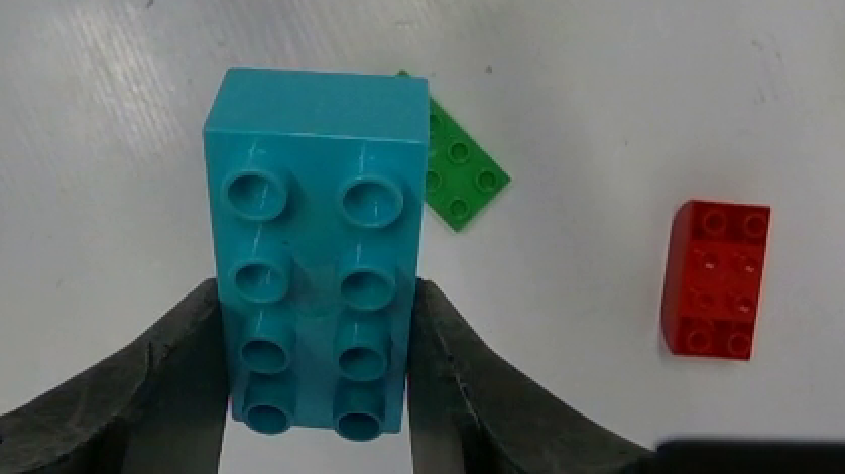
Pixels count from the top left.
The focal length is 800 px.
The camera sees the blue lego at x=315, y=154 at a depth of 4.4 in.
The estimated width of the blue lego at x=315, y=154 is 1.2 in.
